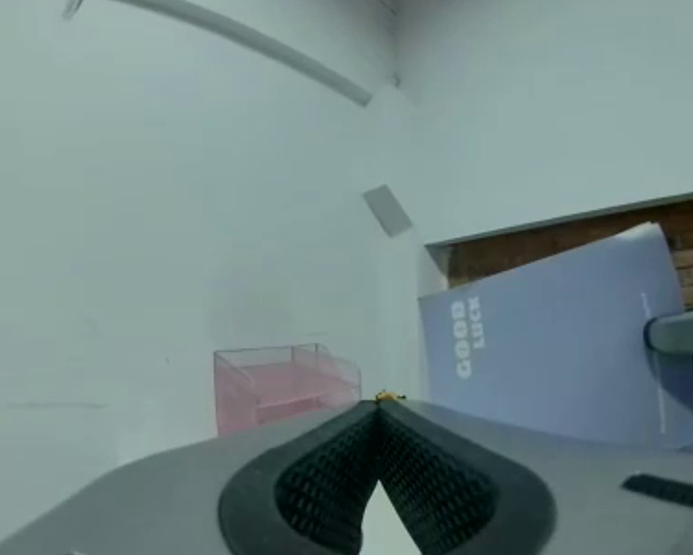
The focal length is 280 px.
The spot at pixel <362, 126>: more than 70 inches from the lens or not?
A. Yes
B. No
B
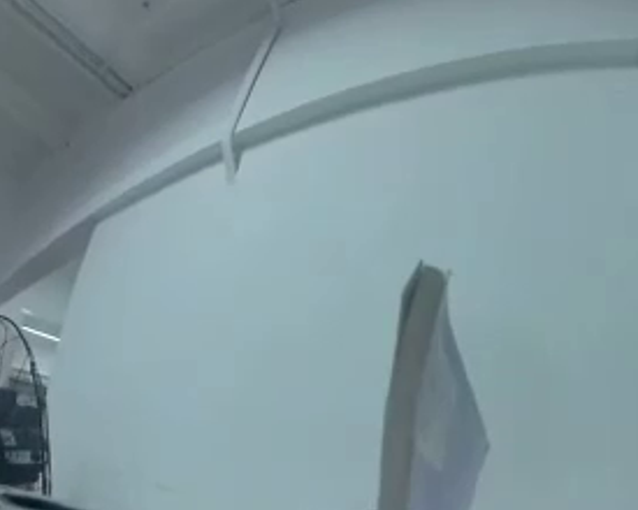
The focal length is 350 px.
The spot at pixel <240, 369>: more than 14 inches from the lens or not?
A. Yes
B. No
A
